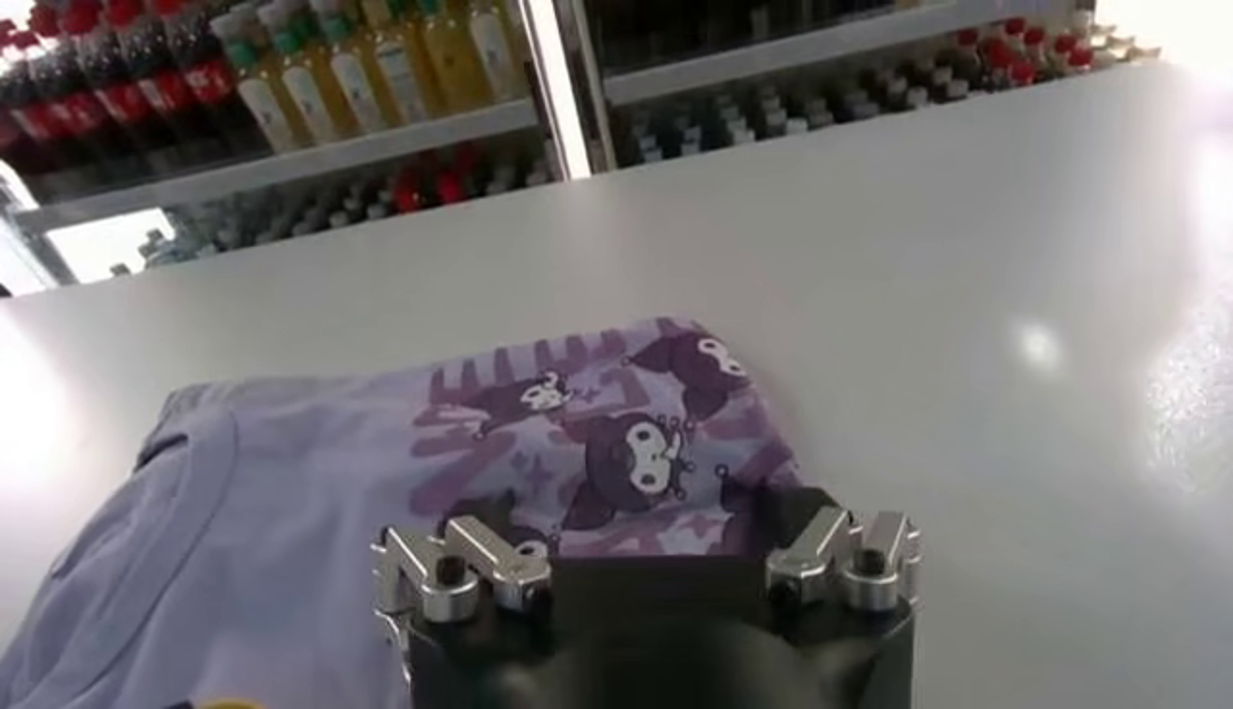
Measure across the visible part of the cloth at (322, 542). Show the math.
Physical size: about 28.1 cm
Endpoints: (45, 582), (795, 475)
Size in pixels = sqrt((795 - 45)^2 + (582 - 475)^2) = 758 px
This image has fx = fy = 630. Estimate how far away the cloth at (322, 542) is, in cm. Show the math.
Distance = focal length * physical size / size in pixels = 630 * 28.1 / 758 = 23.4 cm
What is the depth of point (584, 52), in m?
0.853
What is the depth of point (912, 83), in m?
1.063
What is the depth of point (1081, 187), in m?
0.327
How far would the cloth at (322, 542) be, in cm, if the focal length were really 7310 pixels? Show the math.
Distance = focal length * physical size / size in pixels = 7310 * 28.1 / 758 = 271.0 cm
